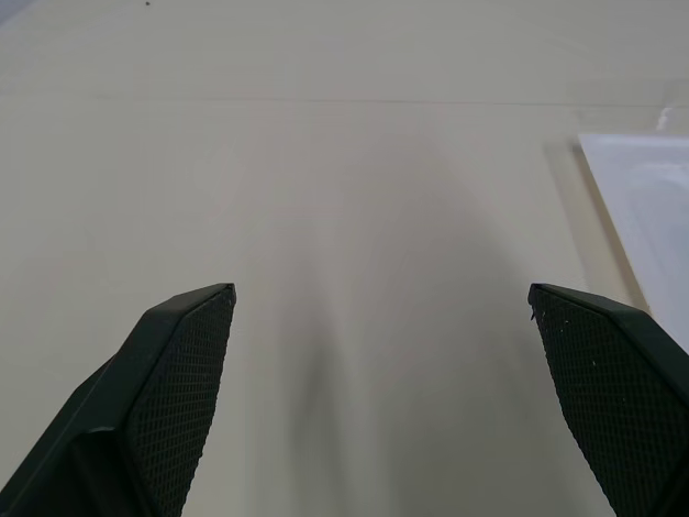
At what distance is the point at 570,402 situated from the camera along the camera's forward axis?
0.084 metres

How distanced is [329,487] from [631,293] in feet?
0.483

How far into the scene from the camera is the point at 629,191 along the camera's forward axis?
223 millimetres

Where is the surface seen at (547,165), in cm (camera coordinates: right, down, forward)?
(11.3, -5.2, 23.9)

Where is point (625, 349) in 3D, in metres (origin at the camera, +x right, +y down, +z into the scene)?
(0.045, 0.014, 0.068)

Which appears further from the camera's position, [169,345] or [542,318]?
[542,318]

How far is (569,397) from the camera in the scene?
84 millimetres

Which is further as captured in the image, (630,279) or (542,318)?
(630,279)

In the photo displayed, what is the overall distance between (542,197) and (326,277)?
0.398ft

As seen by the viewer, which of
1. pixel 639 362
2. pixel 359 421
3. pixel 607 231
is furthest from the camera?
pixel 607 231

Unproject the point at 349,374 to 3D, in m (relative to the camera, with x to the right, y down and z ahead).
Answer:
(0.002, 0.044, 0.165)

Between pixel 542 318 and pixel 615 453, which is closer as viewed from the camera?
pixel 615 453

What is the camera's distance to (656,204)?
0.708 ft

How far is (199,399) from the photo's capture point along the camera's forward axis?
7.8cm

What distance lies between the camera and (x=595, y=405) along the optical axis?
2.96 inches

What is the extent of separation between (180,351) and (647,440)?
7.2 centimetres

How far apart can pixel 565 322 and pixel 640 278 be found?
0.132 meters

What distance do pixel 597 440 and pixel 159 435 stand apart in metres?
0.072

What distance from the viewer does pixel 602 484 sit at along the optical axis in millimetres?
73

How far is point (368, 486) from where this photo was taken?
139 millimetres

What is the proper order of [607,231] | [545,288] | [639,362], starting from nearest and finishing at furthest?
[639,362] < [545,288] < [607,231]

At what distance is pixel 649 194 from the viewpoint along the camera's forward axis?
0.221m
